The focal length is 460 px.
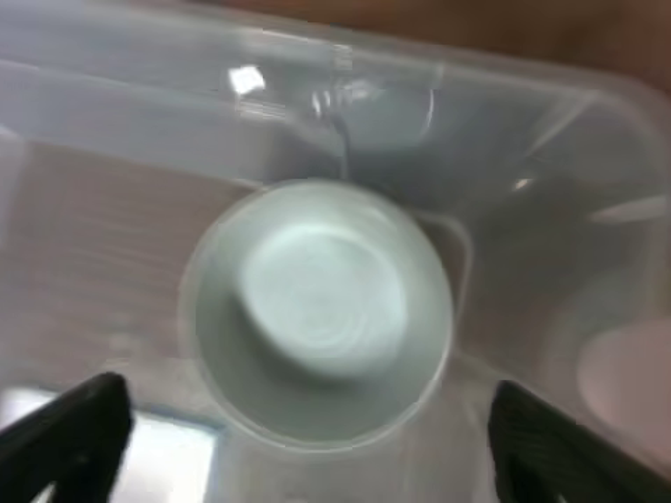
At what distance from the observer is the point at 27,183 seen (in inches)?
10.08

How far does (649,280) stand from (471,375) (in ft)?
0.373

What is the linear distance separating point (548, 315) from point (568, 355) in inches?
0.94

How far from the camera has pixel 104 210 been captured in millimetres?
256

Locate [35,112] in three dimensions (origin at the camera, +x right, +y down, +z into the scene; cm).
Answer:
(-15.7, -7.3, 22.5)

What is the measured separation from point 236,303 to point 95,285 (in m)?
0.086

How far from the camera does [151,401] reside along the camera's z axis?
0.801 ft

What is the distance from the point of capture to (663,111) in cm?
27.7

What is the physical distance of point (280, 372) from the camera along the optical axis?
0.762ft

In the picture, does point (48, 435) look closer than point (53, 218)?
Yes

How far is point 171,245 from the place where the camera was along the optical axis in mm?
255

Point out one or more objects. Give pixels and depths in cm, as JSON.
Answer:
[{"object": "pale bowl", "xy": [322, 315], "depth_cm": 24.3}]

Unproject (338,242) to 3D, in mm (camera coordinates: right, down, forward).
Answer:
(1, -5, 237)

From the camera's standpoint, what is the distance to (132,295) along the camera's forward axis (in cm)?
25.1

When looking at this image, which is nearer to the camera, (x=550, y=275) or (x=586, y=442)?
(x=586, y=442)

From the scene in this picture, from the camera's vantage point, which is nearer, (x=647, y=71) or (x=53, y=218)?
(x=53, y=218)

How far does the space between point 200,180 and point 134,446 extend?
0.153m

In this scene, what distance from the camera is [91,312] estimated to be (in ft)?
0.817
